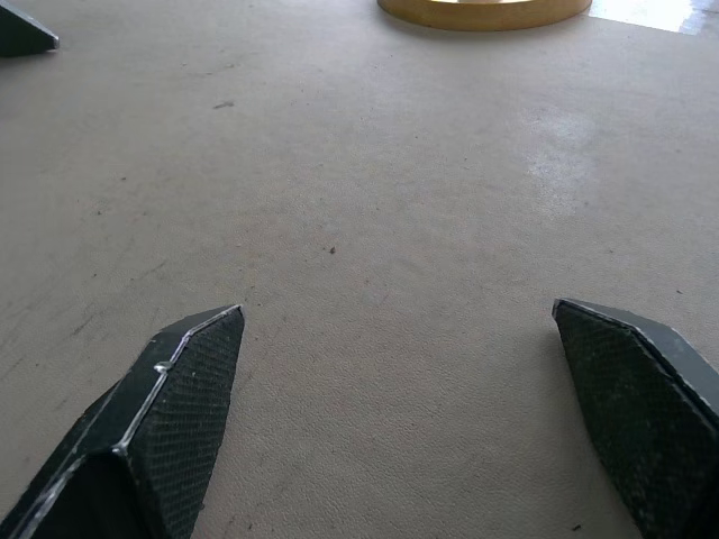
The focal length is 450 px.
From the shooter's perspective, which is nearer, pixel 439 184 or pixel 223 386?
pixel 223 386

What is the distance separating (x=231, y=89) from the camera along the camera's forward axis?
8.11 inches

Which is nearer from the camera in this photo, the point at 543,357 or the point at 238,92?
the point at 543,357

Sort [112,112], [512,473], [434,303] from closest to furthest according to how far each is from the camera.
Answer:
1. [512,473]
2. [434,303]
3. [112,112]

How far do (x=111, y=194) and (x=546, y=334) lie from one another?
0.476 ft

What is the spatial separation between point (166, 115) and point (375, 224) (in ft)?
0.386

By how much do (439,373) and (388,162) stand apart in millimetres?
84

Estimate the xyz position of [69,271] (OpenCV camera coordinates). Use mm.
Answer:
(-81, 1, 125)

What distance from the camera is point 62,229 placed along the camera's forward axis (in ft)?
0.468

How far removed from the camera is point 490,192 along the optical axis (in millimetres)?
141

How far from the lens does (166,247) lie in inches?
5.52

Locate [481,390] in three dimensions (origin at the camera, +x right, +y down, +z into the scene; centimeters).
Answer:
(2.8, 2.6, 9.6)

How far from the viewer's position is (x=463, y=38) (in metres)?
0.229

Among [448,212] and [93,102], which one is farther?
[93,102]

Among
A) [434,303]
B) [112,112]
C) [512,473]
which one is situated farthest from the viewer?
[112,112]

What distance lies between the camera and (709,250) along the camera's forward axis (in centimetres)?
11.8

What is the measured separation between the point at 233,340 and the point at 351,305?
32 mm

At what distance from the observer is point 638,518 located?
0.070 meters

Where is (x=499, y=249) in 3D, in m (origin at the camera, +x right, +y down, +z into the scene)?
(0.041, -0.005, 0.124)

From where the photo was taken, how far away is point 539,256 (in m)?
0.121

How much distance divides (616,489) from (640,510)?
1.2 centimetres

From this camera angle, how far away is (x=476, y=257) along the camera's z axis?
0.401ft
